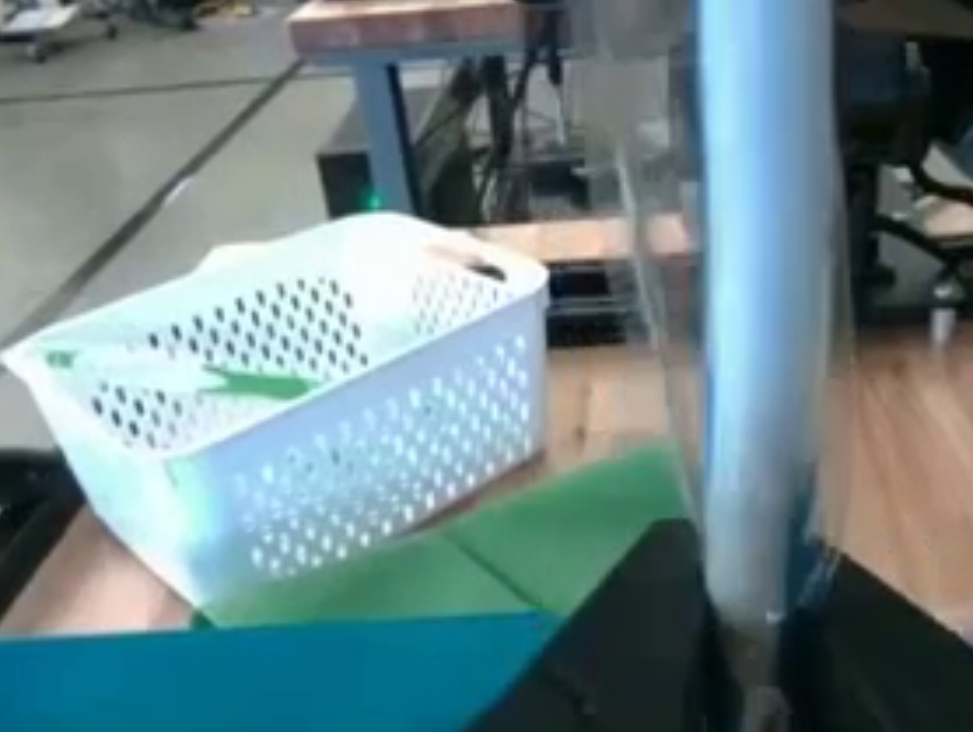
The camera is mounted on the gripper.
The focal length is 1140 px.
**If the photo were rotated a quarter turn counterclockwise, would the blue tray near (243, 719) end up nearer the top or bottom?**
bottom

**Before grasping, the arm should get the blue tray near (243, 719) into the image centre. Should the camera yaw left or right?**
left

